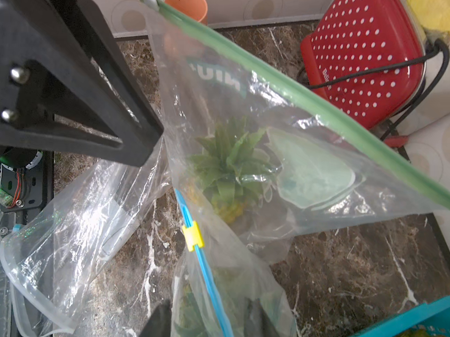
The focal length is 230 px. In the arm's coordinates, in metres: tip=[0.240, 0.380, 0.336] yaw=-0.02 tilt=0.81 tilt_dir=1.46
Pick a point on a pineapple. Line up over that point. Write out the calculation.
Pineapple: pixel (234, 173)
Where the gripper would land: (188, 283)
Error right in the picture ≈ 0.040 m
Error up in the picture ≈ 0.110 m
Picture right, in the arm's axes = (cos(yaw), sin(yaw)) = (cos(-0.02), sin(-0.02)) = (1.000, -0.020)
Picture up, in the arm's axes = (-sin(yaw), cos(yaw)) = (0.020, 1.000)
Move = error right · picture right + error up · picture up = 0.040 · (1.000, -0.020) + 0.110 · (0.020, 1.000) = (0.042, 0.109) m
New position = tip + move = (0.240, 0.380) + (0.042, 0.109) = (0.282, 0.489) m
Length of the move = √(0.042² + 0.109²) = 0.117 m
Lined up before moving (within 0.02 m)? 0.117 ≥ 0.02, so no
